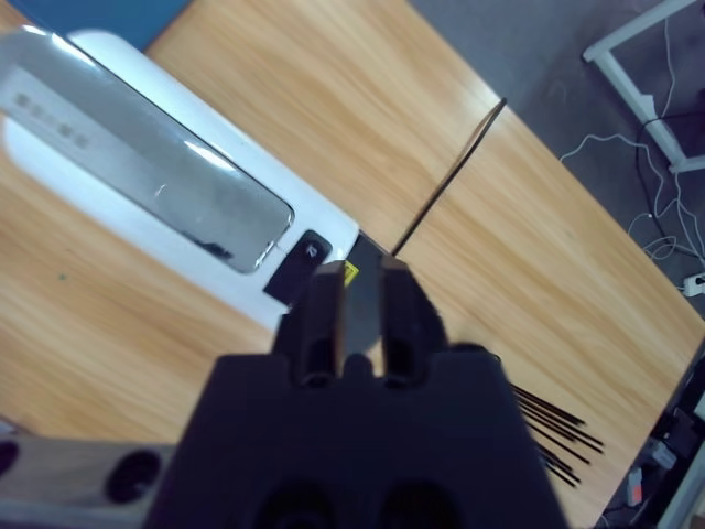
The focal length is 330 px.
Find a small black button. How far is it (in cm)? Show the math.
Pixel: (306, 256)
Edges: (275, 298), (321, 237)
Apparent size = √((321 - 275)² + (298 - 237)²) = 76 px
Real size ≈ 4.6 cm
Depth = focal length × real size / apparent size = 330 × 4.6 / 76 = 20.0 cm
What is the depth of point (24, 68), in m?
0.157
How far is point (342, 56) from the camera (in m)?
0.405
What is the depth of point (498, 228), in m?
0.479
